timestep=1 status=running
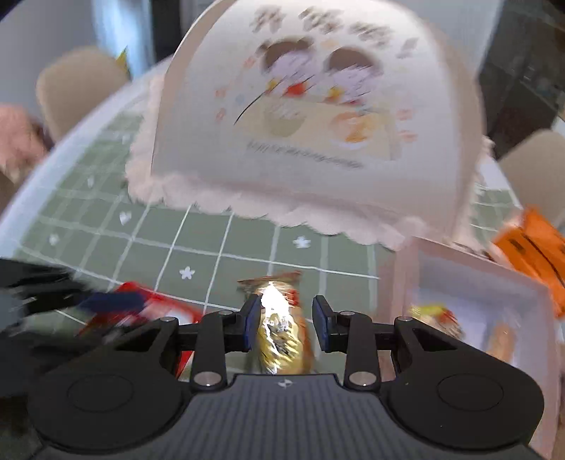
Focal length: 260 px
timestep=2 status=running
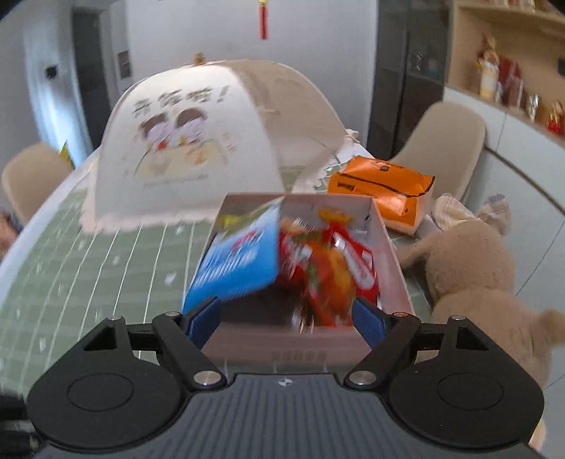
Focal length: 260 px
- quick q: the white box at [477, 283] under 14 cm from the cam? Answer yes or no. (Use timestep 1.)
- no
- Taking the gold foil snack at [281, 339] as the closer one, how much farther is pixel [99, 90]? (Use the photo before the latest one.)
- 47.5 cm
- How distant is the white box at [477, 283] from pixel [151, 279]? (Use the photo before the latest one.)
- 29.5 cm
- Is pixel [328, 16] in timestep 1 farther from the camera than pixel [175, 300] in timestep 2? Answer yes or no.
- no
